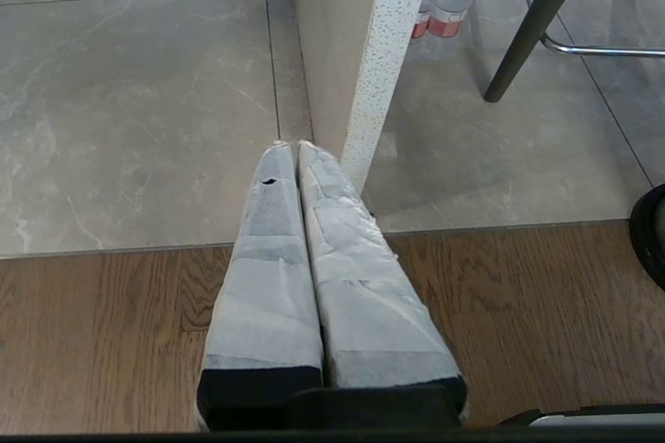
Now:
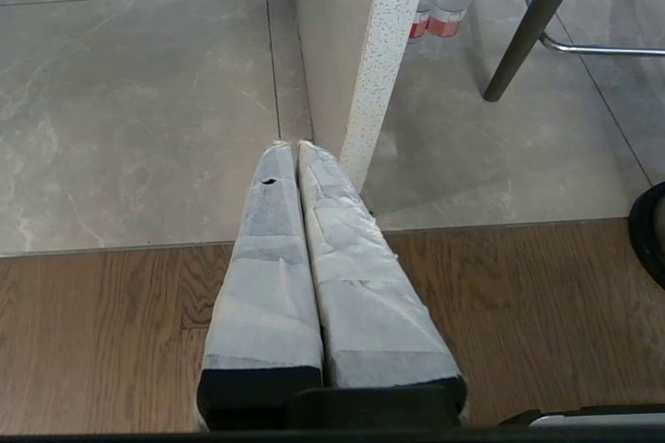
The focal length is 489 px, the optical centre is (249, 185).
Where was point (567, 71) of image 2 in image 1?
[568, 71]
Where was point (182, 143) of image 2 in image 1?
[181, 144]
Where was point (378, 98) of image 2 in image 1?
[378, 100]
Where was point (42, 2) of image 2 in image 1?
[40, 2]
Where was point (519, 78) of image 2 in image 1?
[520, 79]
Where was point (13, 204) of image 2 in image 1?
[11, 206]
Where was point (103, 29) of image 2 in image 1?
[101, 29]
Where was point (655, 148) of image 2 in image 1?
[656, 149]
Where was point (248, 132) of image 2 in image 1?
[247, 133]
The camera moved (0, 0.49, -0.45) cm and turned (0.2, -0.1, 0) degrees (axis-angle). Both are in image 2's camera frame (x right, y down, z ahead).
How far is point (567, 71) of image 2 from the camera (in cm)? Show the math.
In image 1: (568, 71)
Lens distortion: small
Corrected for the turn = (568, 71) rotated by (-0.2, 0.1, 0) degrees = (569, 73)
Shift in x = 569 − 567 = 2 px, too small to triangulate
Depth by eye ≈ 94.6 cm
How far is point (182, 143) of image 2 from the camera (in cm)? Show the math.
In image 1: (181, 144)
Lens distortion: small
Corrected for the turn = (181, 144) rotated by (-0.2, 0.1, 0) degrees = (182, 146)
Shift in y = 146 − 143 = 3 px, too small to triangulate
Depth by eye ≈ 88.8 cm
